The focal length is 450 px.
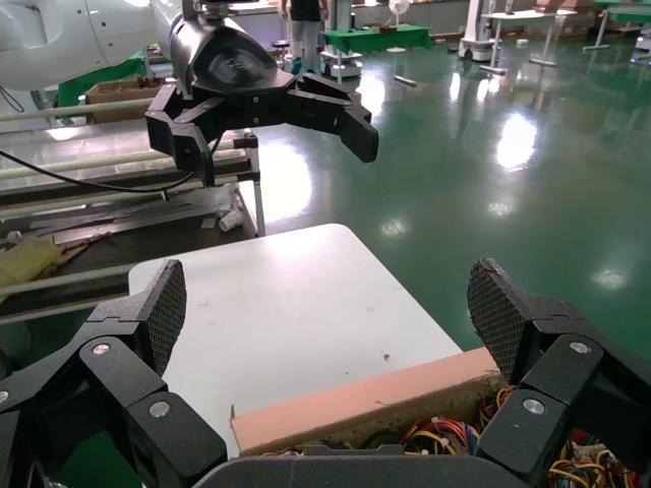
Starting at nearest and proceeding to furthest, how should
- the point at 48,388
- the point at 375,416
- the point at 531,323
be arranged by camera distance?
1. the point at 48,388
2. the point at 531,323
3. the point at 375,416

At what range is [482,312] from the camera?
0.14 meters

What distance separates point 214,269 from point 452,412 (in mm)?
685

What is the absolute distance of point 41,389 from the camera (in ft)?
0.28

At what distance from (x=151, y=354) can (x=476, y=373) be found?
1.299 ft

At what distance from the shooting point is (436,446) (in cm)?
37.4

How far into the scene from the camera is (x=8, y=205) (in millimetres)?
1116

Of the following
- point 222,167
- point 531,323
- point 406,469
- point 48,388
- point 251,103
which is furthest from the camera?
point 222,167

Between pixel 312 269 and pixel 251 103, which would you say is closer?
pixel 251 103

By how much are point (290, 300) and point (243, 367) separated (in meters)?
0.20

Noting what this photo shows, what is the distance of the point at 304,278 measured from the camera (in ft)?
3.20

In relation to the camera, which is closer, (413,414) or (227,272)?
(413,414)

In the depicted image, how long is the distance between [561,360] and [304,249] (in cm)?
97.5

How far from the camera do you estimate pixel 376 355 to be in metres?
0.79

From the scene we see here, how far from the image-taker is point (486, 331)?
137 millimetres

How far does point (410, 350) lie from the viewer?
806 mm

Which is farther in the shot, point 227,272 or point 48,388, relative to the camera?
point 227,272

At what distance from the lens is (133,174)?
1.18 metres

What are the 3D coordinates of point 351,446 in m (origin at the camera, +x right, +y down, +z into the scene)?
(0.023, 0.183, 0.400)

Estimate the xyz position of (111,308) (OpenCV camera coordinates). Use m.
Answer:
(-0.056, 0.017, 0.112)

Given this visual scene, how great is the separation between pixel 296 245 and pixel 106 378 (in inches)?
39.24

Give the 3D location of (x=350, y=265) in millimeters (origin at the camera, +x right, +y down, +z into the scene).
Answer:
(54, 50, 1017)

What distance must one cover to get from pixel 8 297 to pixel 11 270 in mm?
86
